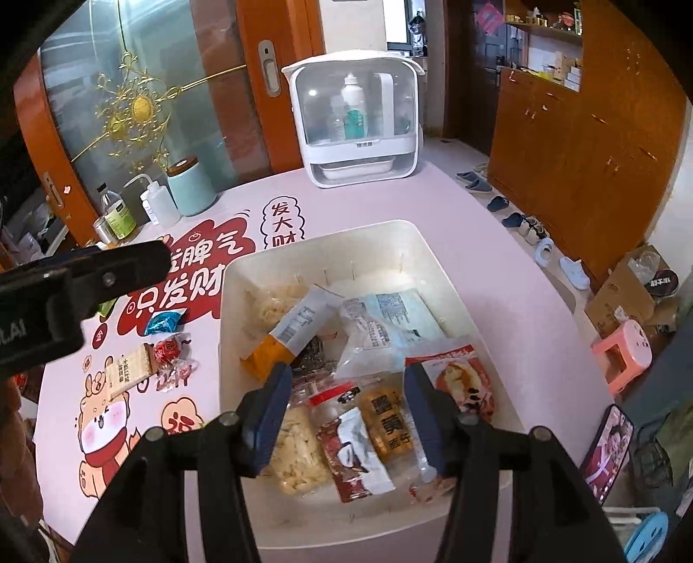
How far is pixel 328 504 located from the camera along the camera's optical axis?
0.21 meters

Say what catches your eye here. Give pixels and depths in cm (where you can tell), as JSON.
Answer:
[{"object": "dark red packet", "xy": [355, 451], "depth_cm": 19.6}, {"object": "red candy", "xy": [169, 349], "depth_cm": 30.7}, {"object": "grey-and-orange packet", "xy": [295, 334], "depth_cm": 27.4}, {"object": "cream bin", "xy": [321, 243], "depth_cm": 32.4}, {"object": "beige bar", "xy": [128, 373], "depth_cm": 30.0}, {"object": "pink stool", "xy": [626, 353]}]

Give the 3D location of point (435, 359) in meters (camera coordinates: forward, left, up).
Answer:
(0.192, -0.067, -0.047)

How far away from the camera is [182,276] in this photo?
436 millimetres

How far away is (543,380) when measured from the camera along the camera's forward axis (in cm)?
25.9

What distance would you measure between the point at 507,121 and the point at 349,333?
210.1 centimetres

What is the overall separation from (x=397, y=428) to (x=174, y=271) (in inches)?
19.20

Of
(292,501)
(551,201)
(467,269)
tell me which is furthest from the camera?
(551,201)

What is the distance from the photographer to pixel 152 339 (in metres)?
0.35

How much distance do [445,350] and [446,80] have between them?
10.772ft

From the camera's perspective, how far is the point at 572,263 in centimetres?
122.7

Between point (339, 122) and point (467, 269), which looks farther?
point (339, 122)

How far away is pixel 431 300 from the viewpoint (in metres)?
0.31

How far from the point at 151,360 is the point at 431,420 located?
16.19 inches

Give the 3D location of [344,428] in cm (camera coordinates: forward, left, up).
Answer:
(21.1, 0.2, -11.3)

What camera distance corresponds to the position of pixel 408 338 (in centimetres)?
25.0

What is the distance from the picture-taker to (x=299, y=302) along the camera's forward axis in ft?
0.99

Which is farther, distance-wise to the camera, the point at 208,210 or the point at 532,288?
the point at 208,210
